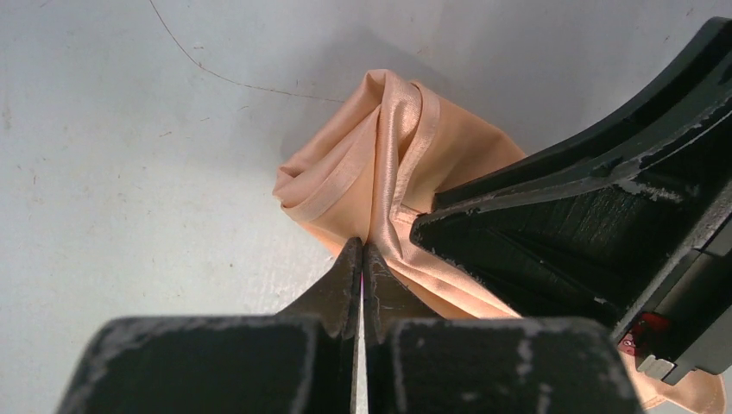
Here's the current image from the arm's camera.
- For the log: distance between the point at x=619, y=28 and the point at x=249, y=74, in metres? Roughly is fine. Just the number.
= 0.17
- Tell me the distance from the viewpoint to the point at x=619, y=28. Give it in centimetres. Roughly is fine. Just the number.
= 18
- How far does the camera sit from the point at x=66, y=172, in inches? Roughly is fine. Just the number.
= 6
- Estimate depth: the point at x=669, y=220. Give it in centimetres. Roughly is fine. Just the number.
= 11
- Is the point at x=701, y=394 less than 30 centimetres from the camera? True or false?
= true
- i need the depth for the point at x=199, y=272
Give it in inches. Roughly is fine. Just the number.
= 7
